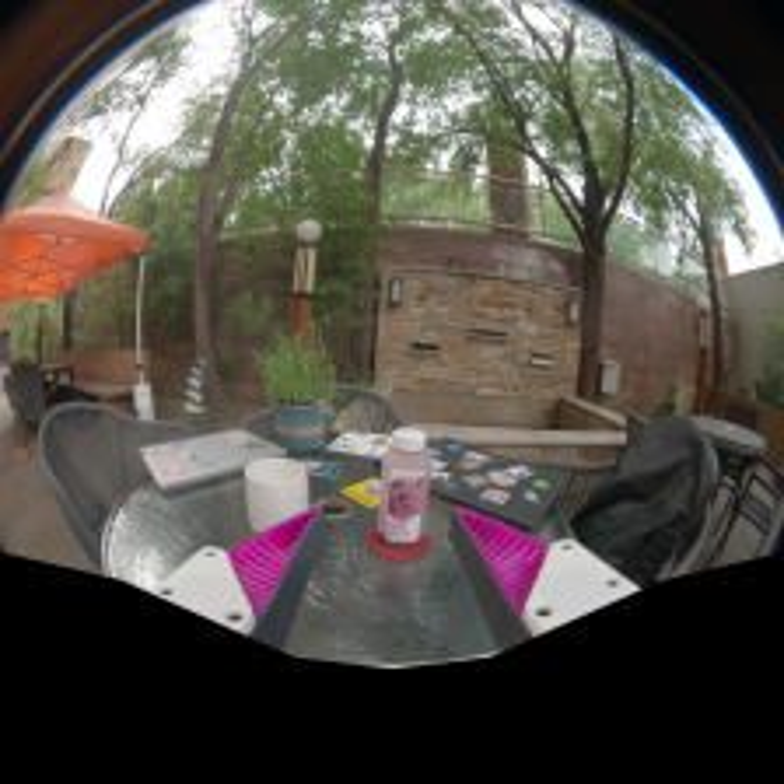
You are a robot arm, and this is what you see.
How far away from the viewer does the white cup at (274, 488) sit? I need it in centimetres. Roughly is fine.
36cm
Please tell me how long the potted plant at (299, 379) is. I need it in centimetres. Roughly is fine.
27cm
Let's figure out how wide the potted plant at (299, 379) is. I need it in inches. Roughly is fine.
7in
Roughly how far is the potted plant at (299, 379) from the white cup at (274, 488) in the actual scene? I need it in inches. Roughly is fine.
15in
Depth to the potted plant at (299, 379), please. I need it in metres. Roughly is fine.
0.71m
